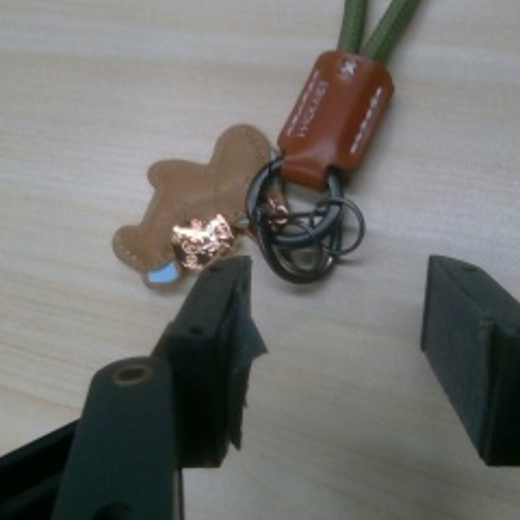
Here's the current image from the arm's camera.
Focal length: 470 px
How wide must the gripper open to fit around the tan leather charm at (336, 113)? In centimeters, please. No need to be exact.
2 cm
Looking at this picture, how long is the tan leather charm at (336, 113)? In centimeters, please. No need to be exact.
4 cm
